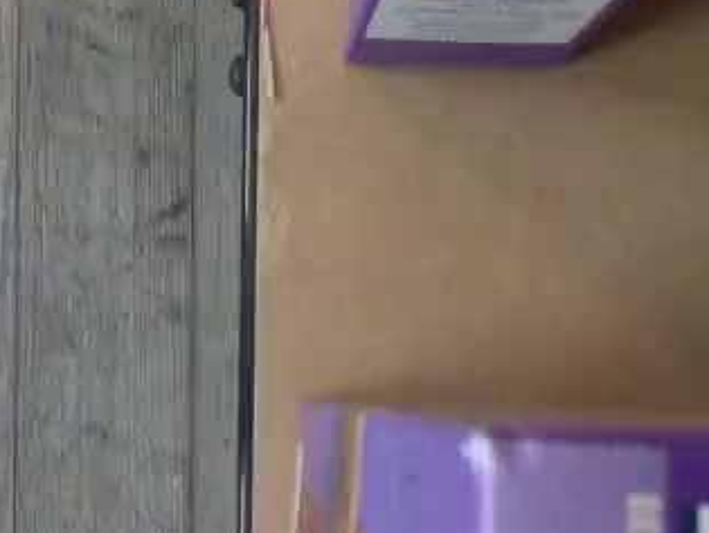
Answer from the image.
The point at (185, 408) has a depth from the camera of 36.0 centimetres.
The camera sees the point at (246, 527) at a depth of 30.6 centimetres.
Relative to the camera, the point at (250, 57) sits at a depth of 30.7 centimetres.
